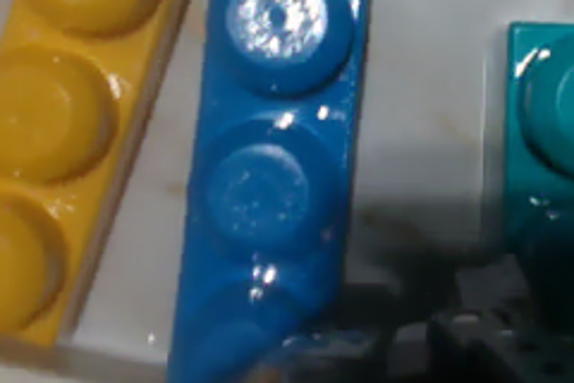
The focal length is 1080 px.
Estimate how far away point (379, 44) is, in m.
0.252
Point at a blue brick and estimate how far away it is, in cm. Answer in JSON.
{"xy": [273, 163], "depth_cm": 19.3}
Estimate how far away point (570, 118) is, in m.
0.189
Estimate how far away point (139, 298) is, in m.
0.246
